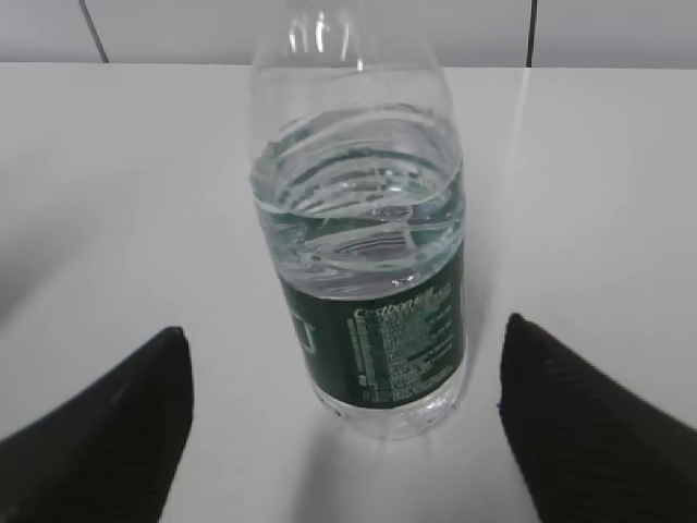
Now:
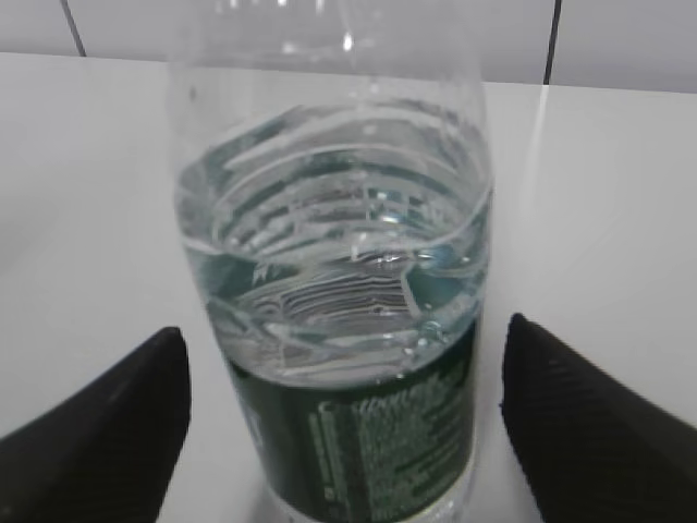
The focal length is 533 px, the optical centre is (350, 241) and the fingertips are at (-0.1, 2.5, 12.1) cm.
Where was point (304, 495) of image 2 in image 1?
[343, 384]
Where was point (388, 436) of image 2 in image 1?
[401, 332]
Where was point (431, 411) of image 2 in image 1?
[430, 316]
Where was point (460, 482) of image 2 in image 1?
[456, 374]
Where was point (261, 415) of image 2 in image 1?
[314, 325]
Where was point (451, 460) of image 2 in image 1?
[447, 355]
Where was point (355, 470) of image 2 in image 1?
[380, 359]
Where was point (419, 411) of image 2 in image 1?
[422, 315]
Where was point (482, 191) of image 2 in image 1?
[456, 164]
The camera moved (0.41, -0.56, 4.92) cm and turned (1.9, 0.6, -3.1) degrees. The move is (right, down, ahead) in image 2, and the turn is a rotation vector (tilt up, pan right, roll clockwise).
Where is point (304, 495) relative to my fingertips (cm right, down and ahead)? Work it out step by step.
In image 1: (343, 384)
Lens distortion: small
Without the rotation = (343, 384) rotated by (-1.9, -0.6, 3.1) degrees = (329, 402)
Parallax in y = 402 - 495 = -93 px
Pixels from centre = 402 - 241 = 161 px
Depth = (focal length · move down - pixels from centre · move ahead) / parallax = (533 · (-0.56) - 161 · 4.92) / (-93) = (-298.48 - 792.12) / (-93) = -1090.6 / (-93) = 11.7 cm
Right of the camera = (x - centre x) · depth / focal length = (304 - 350) · 11.7 / 533 = -1.0 cm
Down from the camera = (y - centre y) · depth / focal length = (495 - 241) · 11.7 / 533 = 5.6 cm
Offset = (right, down, depth) - fingertips = (-1.0, 5.6, 11.7) - (-0.1, 2.5, 12.1) = (-0.9, 3.1, -0.4) cm
If I closed now, would that point be between the fingertips? no
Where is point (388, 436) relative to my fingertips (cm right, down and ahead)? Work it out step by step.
In image 1: (401, 332)
Lens distortion: small
Without the rotation = (401, 332) rotated by (-1.9, -0.6, 3.1) degrees = (390, 353)
Parallax in y = 353 - 436 = -83 px
Pixels from centre = 353 - 241 = 112 px
Depth = (focal length · move down - pixels from centre · move ahead) / parallax = (533 · (-0.56) - 112 · 4.92) / (-83) = (-298.48 - 551.04) / (-83) = -849.52 / (-83) = 10.2 cm
Right of the camera = (x - centre x) · depth / focal length = (388 - 350) · 10.2 / 533 = 0.7 cm
Down from the camera = (y - centre y) · depth / focal length = (436 - 241) · 10.2 / 533 = 3.7 cm
Offset = (right, down, depth) - fingertips = (0.7, 3.7, 10.2) - (-0.1, 2.5, 12.1) = (0.8, 1.2, -1.9) cm
If I closed now, would that point be between the fingertips? yes
